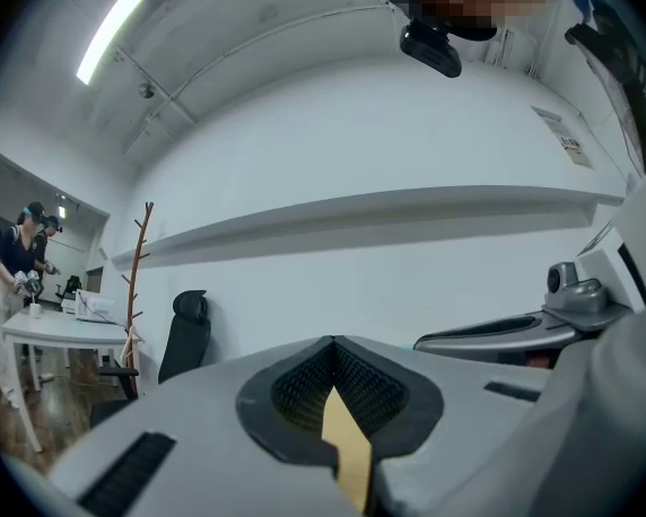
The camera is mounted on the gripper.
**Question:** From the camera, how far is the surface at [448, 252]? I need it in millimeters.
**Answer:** About 629 millimeters.

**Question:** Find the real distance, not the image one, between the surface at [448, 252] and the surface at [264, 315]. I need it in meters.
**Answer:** About 0.892 meters.

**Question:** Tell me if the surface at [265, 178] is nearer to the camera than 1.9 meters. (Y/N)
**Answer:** Y.

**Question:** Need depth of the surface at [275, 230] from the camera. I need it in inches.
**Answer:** About 35.3 inches.

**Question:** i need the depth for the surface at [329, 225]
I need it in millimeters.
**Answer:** About 818 millimeters.

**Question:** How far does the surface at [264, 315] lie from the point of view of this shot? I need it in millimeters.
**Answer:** About 789 millimeters.

